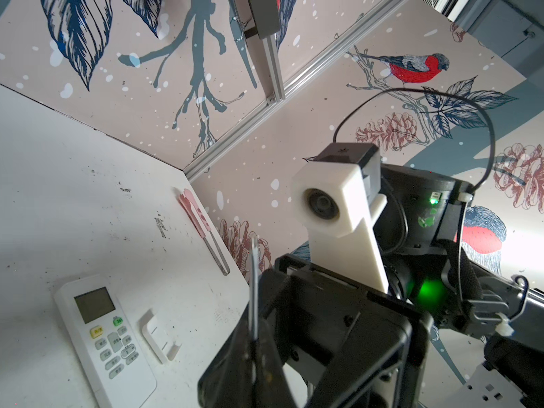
### Please identify which of pixel (264, 28) and the small white cover at (159, 332) is nearest the camera. Answer in a sentence.
Measured from the camera, the closer of pixel (264, 28) and the small white cover at (159, 332) is the small white cover at (159, 332).

### What depth does the camera see pixel (345, 194) at? Answer in a sentence.
Pixel (345, 194) lies at roughly 0.111m from the camera.

### Which one is farther, camera-wise: pixel (268, 251) or pixel (387, 319)? Answer in a sentence.
Between pixel (268, 251) and pixel (387, 319), the object deeper in the scene is pixel (268, 251).

